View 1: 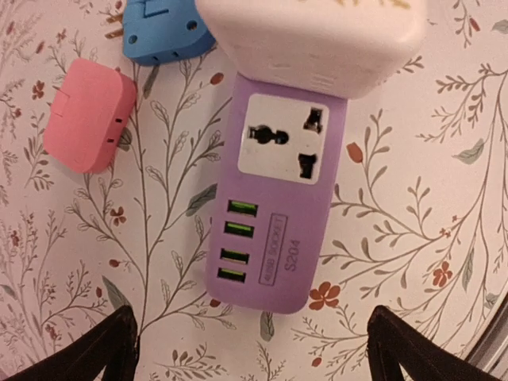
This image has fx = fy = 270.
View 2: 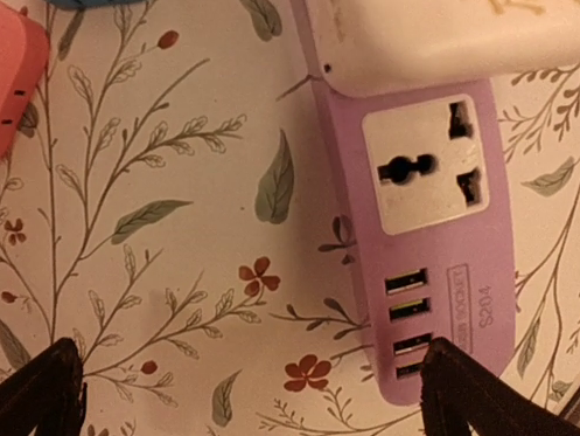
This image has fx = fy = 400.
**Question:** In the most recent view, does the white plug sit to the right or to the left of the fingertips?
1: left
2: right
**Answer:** 2

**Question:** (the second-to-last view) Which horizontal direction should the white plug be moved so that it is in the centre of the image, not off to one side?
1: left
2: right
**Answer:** 1

